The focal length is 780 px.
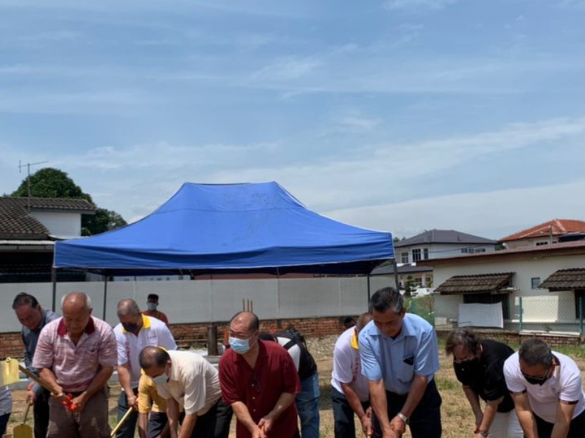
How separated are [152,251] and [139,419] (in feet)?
14.5

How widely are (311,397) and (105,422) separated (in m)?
2.00

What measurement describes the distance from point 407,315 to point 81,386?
2.30m

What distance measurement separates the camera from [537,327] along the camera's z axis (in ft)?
69.2

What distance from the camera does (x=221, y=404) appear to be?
210 inches

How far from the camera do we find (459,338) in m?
5.34

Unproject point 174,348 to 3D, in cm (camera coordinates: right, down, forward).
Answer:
(-99, 109, 647)

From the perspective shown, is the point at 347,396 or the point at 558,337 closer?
the point at 347,396

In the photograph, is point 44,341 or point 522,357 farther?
point 44,341

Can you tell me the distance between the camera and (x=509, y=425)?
572cm

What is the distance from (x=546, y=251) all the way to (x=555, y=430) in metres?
17.5

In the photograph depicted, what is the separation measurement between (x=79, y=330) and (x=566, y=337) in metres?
16.6

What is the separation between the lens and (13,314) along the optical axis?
601 inches

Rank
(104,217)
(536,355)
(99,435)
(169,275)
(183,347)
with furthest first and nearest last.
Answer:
(104,217) → (169,275) → (183,347) → (99,435) → (536,355)

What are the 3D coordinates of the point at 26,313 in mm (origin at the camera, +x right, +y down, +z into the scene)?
(-2185, 777, 6296)

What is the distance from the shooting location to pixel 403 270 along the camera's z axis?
34.1m

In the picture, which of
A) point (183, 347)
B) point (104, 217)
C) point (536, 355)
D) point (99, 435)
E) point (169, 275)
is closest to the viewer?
point (536, 355)

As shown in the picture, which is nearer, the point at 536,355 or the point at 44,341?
the point at 536,355

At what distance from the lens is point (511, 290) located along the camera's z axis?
2216 centimetres

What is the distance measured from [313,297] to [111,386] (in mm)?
7837

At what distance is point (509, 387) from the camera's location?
4714 millimetres

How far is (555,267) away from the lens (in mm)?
21223

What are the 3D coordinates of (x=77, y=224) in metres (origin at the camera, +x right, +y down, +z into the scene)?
(-7.53, 0.19, 27.08)
